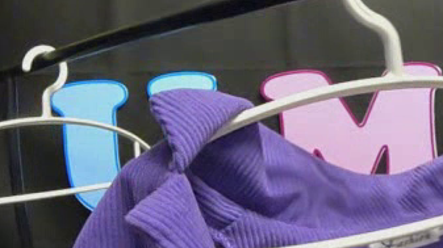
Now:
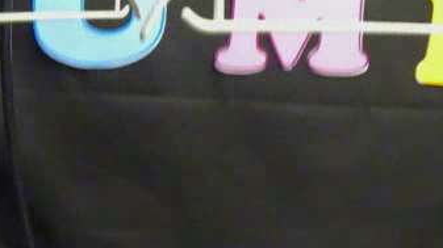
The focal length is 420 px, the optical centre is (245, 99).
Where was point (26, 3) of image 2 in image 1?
[60, 148]
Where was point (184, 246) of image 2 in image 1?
out of view
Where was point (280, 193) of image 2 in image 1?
out of view
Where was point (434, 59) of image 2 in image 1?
out of view
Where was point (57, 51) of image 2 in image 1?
[96, 201]
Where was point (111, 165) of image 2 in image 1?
out of view
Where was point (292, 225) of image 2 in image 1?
out of view
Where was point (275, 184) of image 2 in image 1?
out of view
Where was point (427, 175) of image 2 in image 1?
out of view
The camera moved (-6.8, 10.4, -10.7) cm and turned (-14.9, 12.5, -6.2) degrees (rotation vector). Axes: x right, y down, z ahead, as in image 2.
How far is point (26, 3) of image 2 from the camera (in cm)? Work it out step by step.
Same point in image 1: (60, 148)
Lens distortion: too large to triangulate
Estimated depth ≈ 78.6 cm
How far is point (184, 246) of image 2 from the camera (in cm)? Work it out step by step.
Same point in image 1: out of view, so can't triangulate
Estimated depth ≈ 93.6 cm
